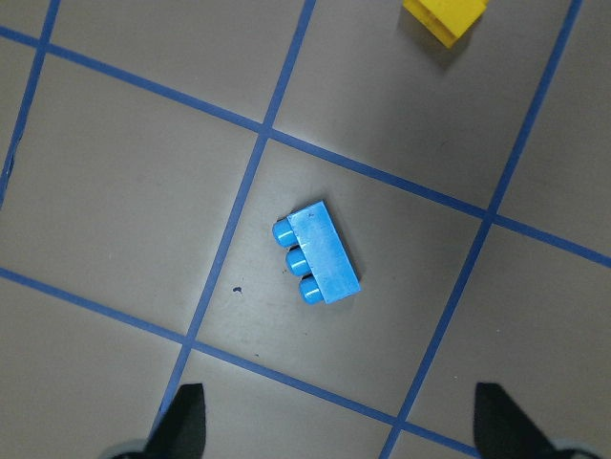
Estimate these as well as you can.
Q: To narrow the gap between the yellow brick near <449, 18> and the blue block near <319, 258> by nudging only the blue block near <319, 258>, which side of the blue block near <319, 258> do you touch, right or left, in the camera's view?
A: Left
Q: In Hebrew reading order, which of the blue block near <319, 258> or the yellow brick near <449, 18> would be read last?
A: The blue block
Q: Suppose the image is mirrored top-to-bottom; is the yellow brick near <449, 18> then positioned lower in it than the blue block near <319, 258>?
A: Yes
